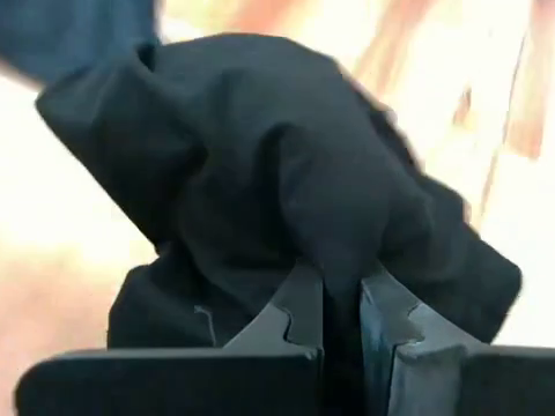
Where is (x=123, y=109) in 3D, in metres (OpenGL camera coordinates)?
(-0.047, 0.030, -0.118)

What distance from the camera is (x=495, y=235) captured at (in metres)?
0.284

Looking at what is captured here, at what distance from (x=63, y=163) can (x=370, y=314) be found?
0.236m

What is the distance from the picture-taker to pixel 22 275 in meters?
0.216

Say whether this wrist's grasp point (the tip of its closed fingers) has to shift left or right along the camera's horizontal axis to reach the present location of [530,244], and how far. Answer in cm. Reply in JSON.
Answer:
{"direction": "right", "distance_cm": 18.6}

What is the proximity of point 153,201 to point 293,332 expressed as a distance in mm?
81

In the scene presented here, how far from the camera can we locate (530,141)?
1.079 ft

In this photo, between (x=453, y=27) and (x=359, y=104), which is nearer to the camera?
(x=359, y=104)

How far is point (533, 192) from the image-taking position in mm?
307

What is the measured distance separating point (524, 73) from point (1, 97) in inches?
17.61

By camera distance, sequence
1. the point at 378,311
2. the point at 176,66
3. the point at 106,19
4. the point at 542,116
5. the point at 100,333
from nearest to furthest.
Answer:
the point at 378,311, the point at 176,66, the point at 100,333, the point at 106,19, the point at 542,116

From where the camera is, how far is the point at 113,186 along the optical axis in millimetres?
126

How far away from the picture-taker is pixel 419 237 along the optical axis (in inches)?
4.52

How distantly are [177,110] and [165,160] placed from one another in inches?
0.63

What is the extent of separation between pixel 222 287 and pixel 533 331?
0.838 ft

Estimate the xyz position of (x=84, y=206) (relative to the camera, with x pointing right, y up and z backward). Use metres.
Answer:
(-0.118, 0.001, -0.236)

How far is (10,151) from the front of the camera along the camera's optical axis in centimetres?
23.9

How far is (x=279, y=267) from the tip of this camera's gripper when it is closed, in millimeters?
17

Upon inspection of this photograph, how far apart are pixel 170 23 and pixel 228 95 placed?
0.227 metres

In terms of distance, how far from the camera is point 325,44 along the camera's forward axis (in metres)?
0.325

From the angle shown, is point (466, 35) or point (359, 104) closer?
point (359, 104)

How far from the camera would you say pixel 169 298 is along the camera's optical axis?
12.4cm

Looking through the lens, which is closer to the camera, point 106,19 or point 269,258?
point 269,258

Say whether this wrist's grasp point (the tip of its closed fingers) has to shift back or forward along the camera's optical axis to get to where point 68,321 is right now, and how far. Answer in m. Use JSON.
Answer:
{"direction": "forward", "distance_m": 0.103}

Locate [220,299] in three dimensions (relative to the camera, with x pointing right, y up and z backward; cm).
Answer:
(-1.8, -2.9, -12.1)

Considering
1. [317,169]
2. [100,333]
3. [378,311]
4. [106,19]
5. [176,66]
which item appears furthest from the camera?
[106,19]

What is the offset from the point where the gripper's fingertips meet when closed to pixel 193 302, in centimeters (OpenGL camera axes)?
(-4.4, -1.1, -1.6)
